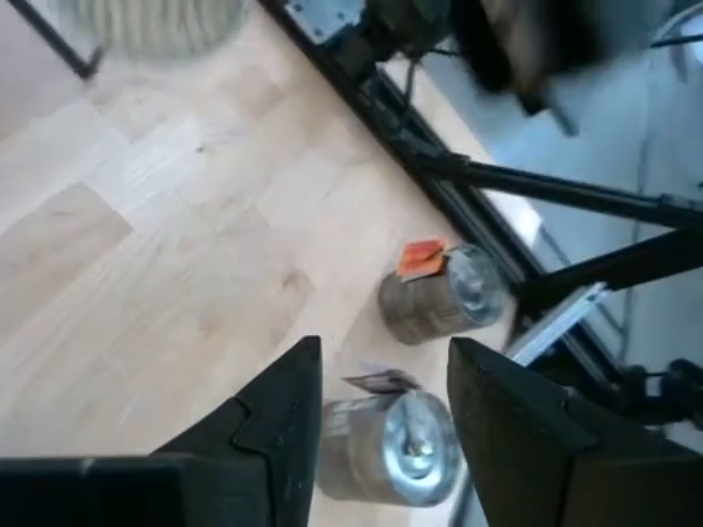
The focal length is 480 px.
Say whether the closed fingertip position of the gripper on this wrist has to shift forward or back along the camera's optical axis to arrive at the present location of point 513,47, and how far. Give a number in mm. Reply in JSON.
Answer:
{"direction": "forward", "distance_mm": 33}

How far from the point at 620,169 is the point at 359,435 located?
12.431 feet

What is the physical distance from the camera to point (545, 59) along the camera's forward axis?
137mm

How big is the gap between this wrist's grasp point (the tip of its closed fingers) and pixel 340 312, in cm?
32.3

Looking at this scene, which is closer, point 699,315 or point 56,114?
point 56,114

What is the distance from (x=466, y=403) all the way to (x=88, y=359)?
0.901 ft

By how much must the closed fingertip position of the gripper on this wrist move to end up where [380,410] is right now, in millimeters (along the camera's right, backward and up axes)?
(12, -216, -81)

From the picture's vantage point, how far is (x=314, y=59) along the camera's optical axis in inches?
20.26

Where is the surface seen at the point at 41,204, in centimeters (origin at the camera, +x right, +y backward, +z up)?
(-20.2, -30.2, 3.9)

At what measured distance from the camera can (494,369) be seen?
8.6 centimetres

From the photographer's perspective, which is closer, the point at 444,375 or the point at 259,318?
the point at 259,318

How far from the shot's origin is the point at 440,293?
1.347 ft

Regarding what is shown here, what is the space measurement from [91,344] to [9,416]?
0.06m

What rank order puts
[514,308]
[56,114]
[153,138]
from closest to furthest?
[56,114] → [153,138] → [514,308]

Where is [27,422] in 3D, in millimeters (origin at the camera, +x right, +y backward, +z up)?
(-185, -261, -90)

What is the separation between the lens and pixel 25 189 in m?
0.30

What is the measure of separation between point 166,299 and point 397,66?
1.417 ft

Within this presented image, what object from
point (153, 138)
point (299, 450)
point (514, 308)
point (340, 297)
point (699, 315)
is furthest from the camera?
point (699, 315)

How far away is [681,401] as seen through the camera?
0.63 meters

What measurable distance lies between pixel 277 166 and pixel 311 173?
38 mm

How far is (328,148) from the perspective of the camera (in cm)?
49.1

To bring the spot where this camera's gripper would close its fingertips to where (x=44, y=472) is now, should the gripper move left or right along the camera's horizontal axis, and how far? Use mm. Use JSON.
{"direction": "left", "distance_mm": 30}

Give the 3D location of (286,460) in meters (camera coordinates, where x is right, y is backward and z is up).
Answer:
(-0.009, -0.068, -0.029)

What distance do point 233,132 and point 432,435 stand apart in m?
0.30

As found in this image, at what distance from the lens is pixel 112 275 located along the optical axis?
31.6 cm

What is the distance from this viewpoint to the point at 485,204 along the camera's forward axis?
2.008 feet

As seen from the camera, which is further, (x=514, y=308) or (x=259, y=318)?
(x=514, y=308)
